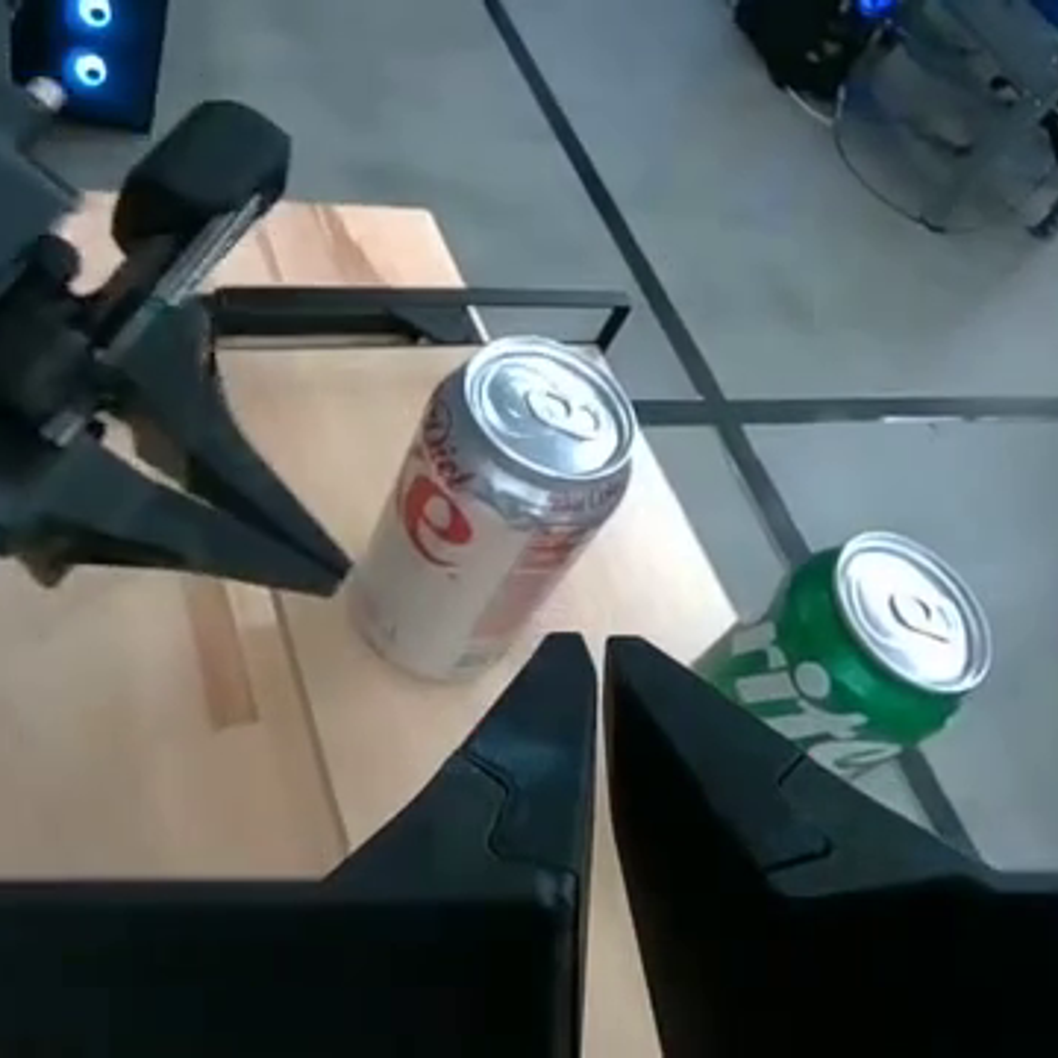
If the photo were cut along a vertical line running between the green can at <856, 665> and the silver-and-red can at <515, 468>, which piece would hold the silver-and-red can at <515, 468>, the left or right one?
left

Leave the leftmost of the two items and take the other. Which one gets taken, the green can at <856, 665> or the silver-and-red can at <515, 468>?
the green can

